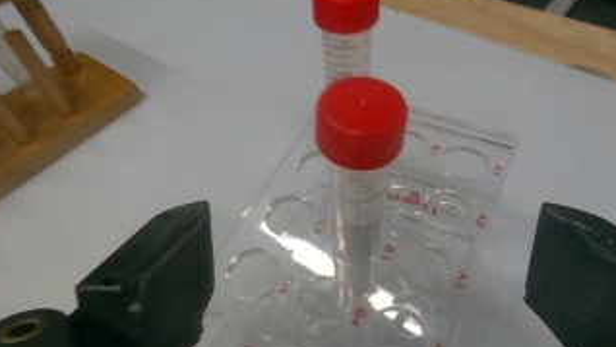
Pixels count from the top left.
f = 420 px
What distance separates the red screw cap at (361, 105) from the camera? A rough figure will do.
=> The red screw cap at (361, 105) sits 9 cm from the camera.
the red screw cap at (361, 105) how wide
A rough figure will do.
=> Side to side, the width of the red screw cap at (361, 105) is about 2 cm.
